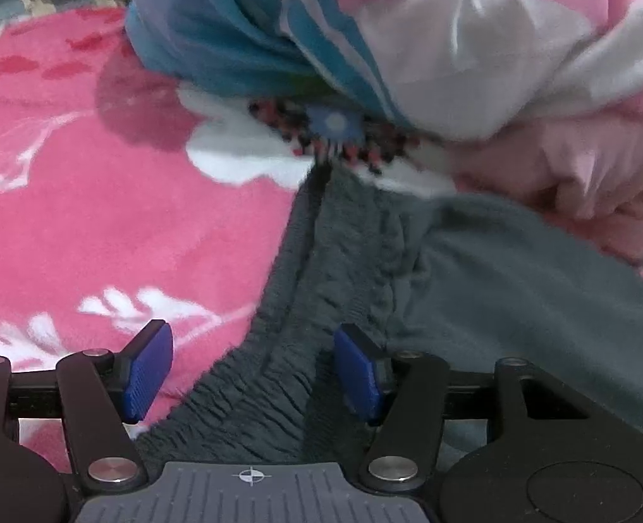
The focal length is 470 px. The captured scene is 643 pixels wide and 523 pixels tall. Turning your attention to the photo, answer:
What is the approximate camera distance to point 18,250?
6.84 inches

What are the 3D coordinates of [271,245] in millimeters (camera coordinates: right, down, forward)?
(-24, -8, 226)

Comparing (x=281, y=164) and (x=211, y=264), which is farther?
(x=281, y=164)

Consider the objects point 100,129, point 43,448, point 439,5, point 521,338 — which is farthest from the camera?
point 100,129

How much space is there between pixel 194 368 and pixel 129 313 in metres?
0.03

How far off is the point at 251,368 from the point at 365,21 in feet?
0.66

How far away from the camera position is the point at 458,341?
191 millimetres

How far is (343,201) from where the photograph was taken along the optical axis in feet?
0.76

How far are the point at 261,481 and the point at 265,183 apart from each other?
0.714ft

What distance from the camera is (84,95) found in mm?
302

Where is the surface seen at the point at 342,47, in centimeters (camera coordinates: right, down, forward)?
(1.6, -12.9, 26.8)

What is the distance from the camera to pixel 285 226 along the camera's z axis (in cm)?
24.0

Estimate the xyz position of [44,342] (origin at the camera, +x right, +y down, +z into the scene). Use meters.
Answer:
(-0.095, 0.030, 0.143)

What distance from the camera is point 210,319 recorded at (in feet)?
0.58

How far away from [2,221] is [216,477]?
187 millimetres

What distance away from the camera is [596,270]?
27.0cm

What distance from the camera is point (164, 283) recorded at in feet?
0.61

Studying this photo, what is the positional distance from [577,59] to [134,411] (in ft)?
0.87

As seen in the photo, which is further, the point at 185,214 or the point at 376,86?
the point at 376,86

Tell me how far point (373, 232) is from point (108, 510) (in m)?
0.19

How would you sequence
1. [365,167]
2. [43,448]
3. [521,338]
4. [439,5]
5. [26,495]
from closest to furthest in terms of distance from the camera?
[26,495] < [43,448] < [521,338] < [439,5] < [365,167]

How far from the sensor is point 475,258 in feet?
0.77

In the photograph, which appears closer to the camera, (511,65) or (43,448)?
(43,448)
